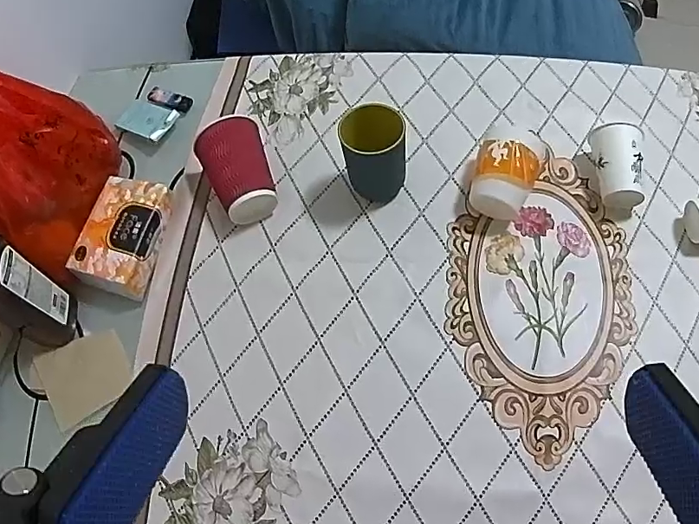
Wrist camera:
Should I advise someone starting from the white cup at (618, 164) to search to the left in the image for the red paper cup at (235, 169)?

Yes

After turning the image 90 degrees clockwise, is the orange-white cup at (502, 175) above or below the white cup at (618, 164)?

Above

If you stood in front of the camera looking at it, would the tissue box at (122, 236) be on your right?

Yes

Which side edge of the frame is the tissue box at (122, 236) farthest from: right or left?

Right

